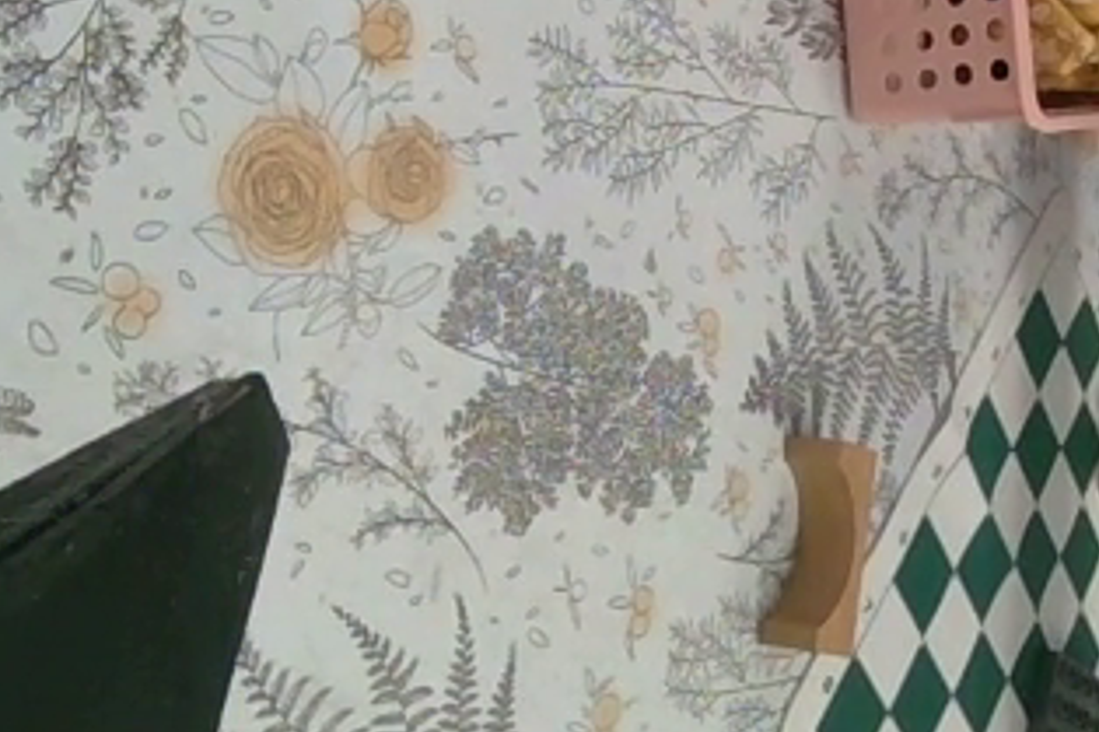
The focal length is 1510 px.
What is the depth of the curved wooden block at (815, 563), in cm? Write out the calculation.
True span ≈ 7.5 cm
Opposite edges: (803, 650), (834, 442)
Span in the image = sqrt((834 - 803)^2 + (650 - 442)^2) = 210 px
Distance from the camera = focal length * true span / span in the image = 1510 * 7.5 / 210 = 53.9 cm
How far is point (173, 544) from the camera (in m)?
0.121
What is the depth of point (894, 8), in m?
0.582
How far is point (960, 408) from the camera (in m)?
0.664
